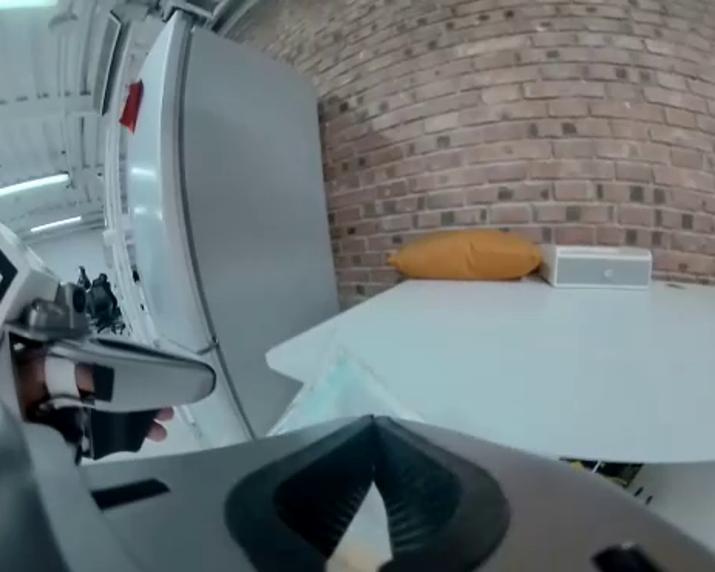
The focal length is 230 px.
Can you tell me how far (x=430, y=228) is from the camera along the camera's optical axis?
2.356ft

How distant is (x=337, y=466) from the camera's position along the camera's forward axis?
2.95 inches

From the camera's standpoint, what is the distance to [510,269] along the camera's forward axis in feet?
1.528

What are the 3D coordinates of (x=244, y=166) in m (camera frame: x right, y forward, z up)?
(-0.298, 0.555, 0.315)

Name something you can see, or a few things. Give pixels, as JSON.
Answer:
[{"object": "packet", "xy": [328, 381]}]

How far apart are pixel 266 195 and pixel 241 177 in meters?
0.088

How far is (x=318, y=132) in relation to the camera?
787 millimetres

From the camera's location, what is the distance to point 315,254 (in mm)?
807

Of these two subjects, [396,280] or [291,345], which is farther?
[396,280]

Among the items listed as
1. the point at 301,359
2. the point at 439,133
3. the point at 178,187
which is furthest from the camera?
the point at 439,133

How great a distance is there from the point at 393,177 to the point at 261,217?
17.33 inches

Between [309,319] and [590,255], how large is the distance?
0.805 meters

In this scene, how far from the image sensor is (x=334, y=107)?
79.9 centimetres

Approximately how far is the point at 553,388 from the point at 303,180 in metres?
0.817

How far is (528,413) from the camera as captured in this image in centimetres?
14.1

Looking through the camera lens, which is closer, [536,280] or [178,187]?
[178,187]

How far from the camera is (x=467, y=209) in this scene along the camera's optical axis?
64.0 cm

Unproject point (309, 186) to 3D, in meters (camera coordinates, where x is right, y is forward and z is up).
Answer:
(-0.166, 0.769, 0.342)
